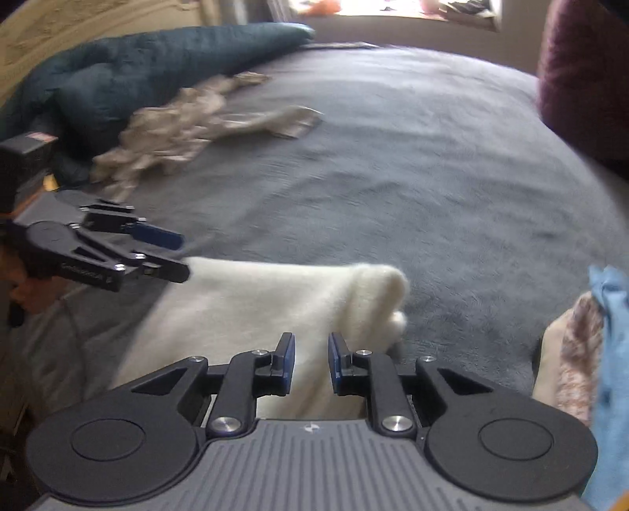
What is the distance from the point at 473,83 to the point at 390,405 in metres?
0.975

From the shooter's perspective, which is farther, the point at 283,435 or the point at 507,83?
the point at 507,83

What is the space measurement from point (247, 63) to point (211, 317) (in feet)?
3.784

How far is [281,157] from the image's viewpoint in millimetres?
494

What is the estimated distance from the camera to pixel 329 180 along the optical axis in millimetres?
432

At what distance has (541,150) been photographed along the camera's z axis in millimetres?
435

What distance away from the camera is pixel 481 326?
0.858ft

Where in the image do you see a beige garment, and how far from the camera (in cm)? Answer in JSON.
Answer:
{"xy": [189, 126], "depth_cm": 63.2}

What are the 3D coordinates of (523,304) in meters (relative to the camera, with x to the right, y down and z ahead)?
(0.233, 0.040, 0.266)

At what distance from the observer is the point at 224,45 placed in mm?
846

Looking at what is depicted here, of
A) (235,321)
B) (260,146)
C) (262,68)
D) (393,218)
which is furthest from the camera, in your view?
(262,68)

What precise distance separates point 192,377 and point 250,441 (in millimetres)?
31

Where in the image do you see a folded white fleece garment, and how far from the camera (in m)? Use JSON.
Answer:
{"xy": [267, 307], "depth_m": 0.237}

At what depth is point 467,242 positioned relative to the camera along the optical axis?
32.8cm

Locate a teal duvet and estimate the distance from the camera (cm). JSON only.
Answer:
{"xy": [138, 75], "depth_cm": 65.7}

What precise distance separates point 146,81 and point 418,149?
86.6cm

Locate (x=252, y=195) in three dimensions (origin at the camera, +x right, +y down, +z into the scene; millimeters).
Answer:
(-98, -114, 435)

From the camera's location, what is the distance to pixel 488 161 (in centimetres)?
42.0

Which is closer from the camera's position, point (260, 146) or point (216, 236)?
point (216, 236)

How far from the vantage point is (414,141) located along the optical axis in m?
0.473
